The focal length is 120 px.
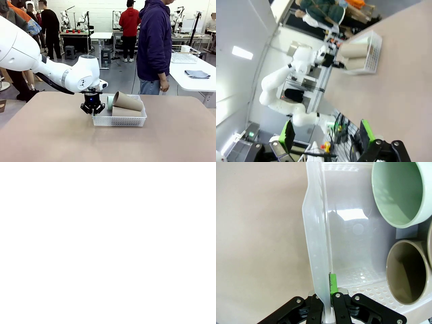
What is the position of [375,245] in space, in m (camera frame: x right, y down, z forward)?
(0.084, -0.001, 0.178)

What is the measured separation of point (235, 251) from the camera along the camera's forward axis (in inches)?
6.53

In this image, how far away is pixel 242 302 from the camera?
0.649 ft

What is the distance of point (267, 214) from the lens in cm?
15.3

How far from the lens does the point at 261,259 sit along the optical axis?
0.174 meters

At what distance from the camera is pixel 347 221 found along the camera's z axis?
166 mm

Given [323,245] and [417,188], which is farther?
[417,188]

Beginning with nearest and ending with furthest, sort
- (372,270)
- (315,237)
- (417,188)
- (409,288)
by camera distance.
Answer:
(315,237) < (417,188) < (409,288) < (372,270)

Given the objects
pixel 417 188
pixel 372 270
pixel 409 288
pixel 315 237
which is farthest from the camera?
pixel 372 270

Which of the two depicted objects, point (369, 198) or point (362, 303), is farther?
point (369, 198)

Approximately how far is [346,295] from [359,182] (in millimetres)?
144

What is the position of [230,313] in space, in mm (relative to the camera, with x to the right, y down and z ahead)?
(-223, 166, 209)

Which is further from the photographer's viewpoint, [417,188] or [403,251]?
[403,251]

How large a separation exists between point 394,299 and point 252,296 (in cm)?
25.3

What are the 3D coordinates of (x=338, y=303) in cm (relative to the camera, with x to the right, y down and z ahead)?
(1.4, 4.8, 9.3)

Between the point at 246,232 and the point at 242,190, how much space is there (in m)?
0.064

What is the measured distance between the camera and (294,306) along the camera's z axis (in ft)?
0.297

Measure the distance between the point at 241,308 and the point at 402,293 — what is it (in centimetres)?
30.9

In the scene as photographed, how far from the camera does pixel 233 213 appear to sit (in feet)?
0.482

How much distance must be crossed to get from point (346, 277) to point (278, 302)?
132 millimetres

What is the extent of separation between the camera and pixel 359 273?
19.3 centimetres

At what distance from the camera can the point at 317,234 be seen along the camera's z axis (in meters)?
0.085

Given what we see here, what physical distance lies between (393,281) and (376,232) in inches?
3.17
